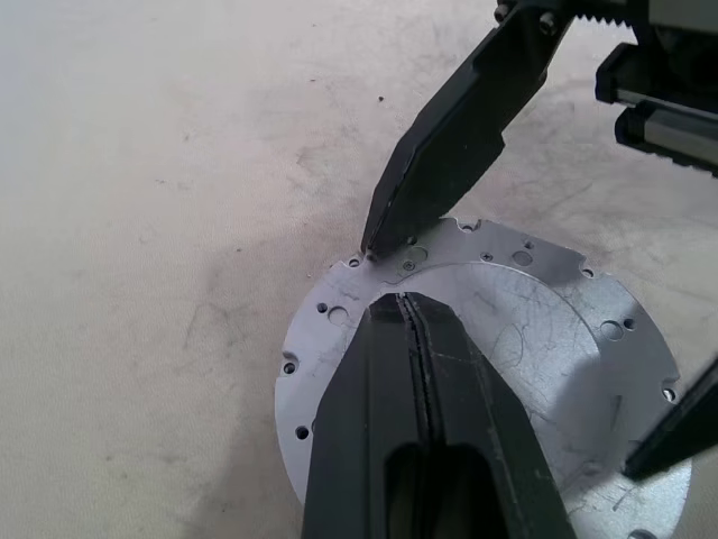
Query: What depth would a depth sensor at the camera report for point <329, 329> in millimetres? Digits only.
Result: 114
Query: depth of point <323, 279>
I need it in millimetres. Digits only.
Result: 123
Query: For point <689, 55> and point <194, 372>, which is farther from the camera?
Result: point <194, 372>
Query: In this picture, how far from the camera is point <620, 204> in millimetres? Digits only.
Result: 163
